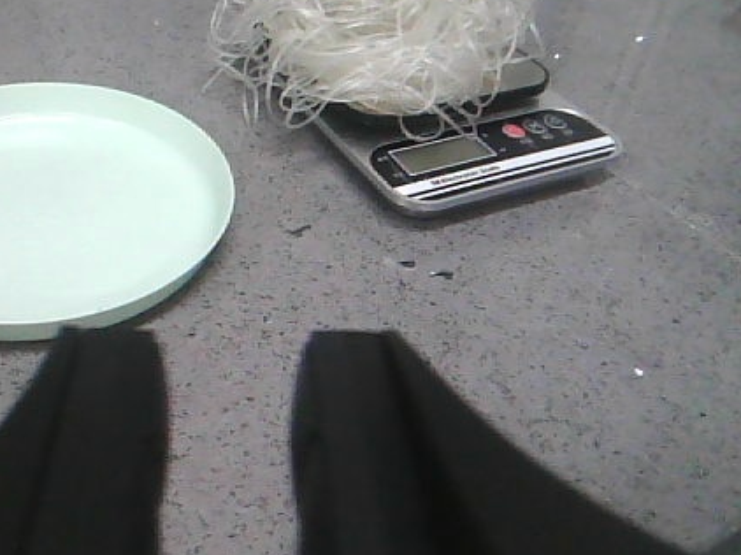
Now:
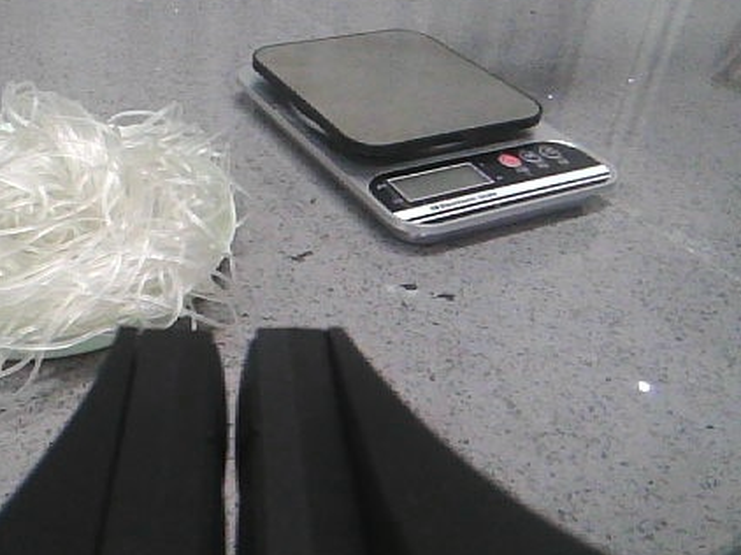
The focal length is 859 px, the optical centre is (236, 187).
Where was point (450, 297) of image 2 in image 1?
[448, 275]
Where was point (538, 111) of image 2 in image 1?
[545, 77]
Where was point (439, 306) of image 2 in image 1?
[437, 285]
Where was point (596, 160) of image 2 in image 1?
[601, 131]
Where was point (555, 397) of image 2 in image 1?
[550, 383]
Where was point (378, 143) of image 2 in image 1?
[381, 111]
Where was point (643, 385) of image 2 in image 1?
[638, 370]
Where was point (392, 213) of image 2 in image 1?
[392, 188]
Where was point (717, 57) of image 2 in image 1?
[729, 12]
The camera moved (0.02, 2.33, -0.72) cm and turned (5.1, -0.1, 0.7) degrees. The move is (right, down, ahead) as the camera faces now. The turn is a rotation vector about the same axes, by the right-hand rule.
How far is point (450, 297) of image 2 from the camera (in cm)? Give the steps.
Same point in image 1: (448, 275)
Lens distortion: small
With the camera's turn undone = (448, 275) rotated by (-5.1, 0.1, -0.7) degrees = (454, 351)
Parallax in y = 351 - 297 = 54 px
Pixels from centre = 351 - 187 = 164 px
Depth = (focal length × move down - pixels from centre × move ahead) / parallax = (859 × 2.33 - 164 × (-0.72)) / 54 = (2001.47 - (-118.08)) / 54 = 2119.55 / 54 = 39.3 cm
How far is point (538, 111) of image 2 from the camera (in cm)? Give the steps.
Same point in image 1: (545, 77)
Lens distortion: small
With the camera's turn undone = (545, 77) rotated by (-5.1, 0.1, -0.7) degrees = (543, 150)
Parallax in y = 150 - 111 = 39 px
Pixels from centre = 150 - 187 = -37 px
Depth = (focal length × move down - pixels from centre × move ahead) / parallax = (859 × 2.33 - (-37) × (-0.72)) / 39 = (2001.47 - 26.64) / 39 = 1974.83 / 39 = 50.6 cm
